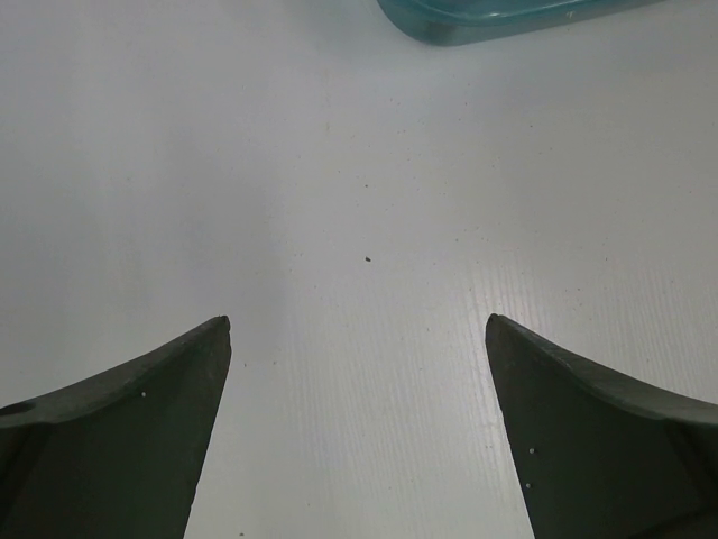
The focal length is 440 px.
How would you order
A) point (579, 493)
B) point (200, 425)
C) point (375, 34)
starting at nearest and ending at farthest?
point (579, 493) < point (200, 425) < point (375, 34)

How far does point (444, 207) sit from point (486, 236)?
0.120 feet

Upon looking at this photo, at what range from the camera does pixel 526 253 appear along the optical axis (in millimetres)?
315

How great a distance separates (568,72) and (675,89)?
8.8 centimetres

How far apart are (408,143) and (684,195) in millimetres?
217

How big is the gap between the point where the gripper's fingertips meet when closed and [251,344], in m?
0.162

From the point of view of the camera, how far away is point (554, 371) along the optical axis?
0.318 feet

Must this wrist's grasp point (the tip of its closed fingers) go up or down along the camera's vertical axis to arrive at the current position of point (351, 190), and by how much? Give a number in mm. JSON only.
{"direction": "up", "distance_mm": 74}

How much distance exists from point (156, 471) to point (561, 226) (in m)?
0.304

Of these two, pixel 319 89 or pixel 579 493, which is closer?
pixel 579 493

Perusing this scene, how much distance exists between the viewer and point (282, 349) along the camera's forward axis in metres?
0.294

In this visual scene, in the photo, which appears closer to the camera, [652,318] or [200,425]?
[200,425]

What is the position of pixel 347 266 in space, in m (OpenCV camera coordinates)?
(-0.011, -0.004, 0.300)

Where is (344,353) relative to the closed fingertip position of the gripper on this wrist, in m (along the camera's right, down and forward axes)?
(-0.010, 0.037, 0.149)

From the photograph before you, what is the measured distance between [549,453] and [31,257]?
31.4 centimetres

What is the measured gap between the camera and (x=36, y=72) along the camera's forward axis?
0.921 feet

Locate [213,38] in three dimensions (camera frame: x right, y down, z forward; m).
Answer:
(-0.101, -0.158, 0.294)

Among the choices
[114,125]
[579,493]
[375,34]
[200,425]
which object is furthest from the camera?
[375,34]

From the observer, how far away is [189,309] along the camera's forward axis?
288 millimetres

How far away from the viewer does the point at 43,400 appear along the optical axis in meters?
0.081

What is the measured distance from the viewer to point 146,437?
0.091 m

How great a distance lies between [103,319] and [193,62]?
0.180m

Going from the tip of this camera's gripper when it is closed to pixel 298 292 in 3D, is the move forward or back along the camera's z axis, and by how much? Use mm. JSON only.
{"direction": "forward", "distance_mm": 147}

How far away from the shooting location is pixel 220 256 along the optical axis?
0.954 feet

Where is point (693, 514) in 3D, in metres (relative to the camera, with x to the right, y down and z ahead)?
(0.047, 0.034, 0.061)

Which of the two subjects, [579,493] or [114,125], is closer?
[579,493]

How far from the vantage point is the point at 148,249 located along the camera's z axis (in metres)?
0.286
